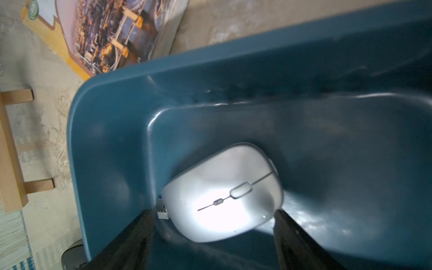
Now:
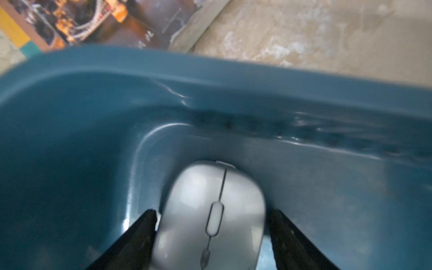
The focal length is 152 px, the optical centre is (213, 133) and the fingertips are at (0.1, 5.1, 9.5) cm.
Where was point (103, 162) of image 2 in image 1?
[131, 139]
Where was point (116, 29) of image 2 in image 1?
[125, 62]
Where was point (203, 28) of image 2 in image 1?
[171, 41]
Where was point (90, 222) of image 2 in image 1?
[131, 176]
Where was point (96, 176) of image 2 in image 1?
[129, 148]
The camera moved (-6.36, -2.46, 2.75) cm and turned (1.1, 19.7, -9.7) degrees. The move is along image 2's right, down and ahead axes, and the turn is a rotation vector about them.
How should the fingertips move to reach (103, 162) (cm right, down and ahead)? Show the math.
In image 1: (131, 139)
Lens distortion: small
With the camera's turn undone = (131, 139) rotated by (-1.1, -19.7, 9.7) degrees = (44, 121)
Parallax in x = 44 - 103 = -59 px
Pixels from centre = 44 - 213 = -169 px
Depth = (focal length * move right - pixels from centre * move ahead) / parallax = (152 * (-6.36) - (-169) * 2.75) / (-59) = (-966.72 - (-464.75)) / (-59) = -501.97 / (-59) = 8.5 cm
Right of the camera = (x - centre x) * depth / focal length = (103 - 213) * 8.5 / 152 = -6.2 cm
Down from the camera = (y - centre y) * depth / focal length = (162 - 133) * 8.5 / 152 = 1.6 cm
From the fingertips = (right, down, depth) - fingertips = (-6.2, 1.6, 8.5) - (0.1, 5.1, 9.5) = (-6.3, -3.5, -1.0) cm
Would closing now pinch that exact spot? no
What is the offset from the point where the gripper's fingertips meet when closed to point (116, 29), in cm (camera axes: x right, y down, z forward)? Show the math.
In image 1: (125, 62)
Lens distortion: small
With the camera's turn undone = (125, 62) rotated by (-1.1, -19.7, 9.7) degrees = (55, 21)
Parallax in x = 55 - 116 = -61 px
Pixels from centre = 55 - 213 = -158 px
Depth = (focal length * move right - pixels from centre * move ahead) / parallax = (152 * (-6.36) - (-158) * 2.75) / (-61) = (-966.72 - (-434.5)) / (-61) = -532.22 / (-61) = 8.7 cm
Right of the camera: about -5.6 cm
Down from the camera: about -5.6 cm
From the fingertips = (right, down, depth) - fingertips = (-5.6, -5.6, 8.7) - (0.1, 5.1, 9.5) = (-5.7, -10.7, -0.8) cm
Would closing now pinch that exact spot? no
